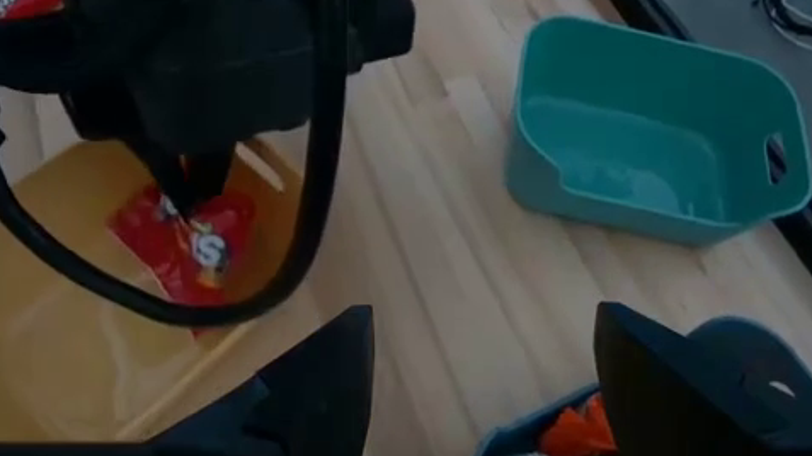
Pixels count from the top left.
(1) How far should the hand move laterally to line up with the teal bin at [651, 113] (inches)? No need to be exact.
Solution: 5 in to the right
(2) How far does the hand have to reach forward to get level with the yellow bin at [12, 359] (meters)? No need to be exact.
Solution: 0.11 m
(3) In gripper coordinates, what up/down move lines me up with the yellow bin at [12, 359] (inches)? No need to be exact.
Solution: 3 in down
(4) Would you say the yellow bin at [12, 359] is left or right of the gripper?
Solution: left
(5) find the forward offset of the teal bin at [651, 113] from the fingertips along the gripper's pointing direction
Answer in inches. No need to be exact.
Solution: 10 in
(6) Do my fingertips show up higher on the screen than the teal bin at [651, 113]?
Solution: no
